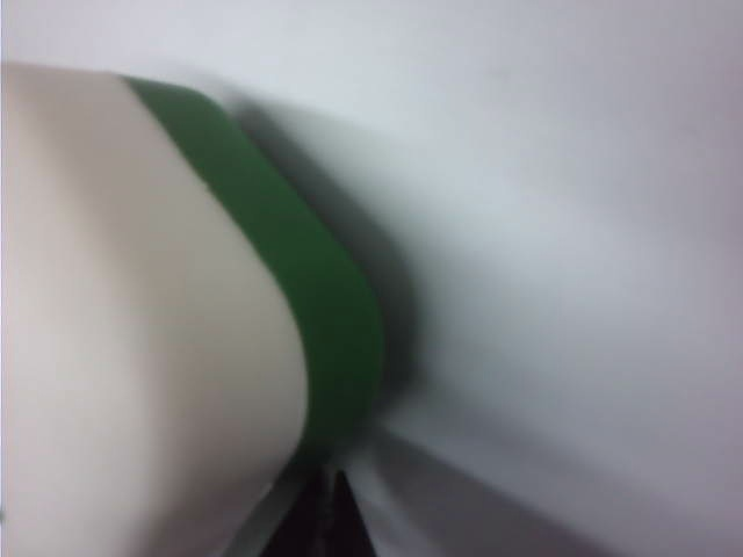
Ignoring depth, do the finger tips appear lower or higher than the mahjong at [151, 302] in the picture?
Lower.
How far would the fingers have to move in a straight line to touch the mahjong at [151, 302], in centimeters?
4.6 centimeters.
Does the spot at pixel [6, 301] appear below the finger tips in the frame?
No.
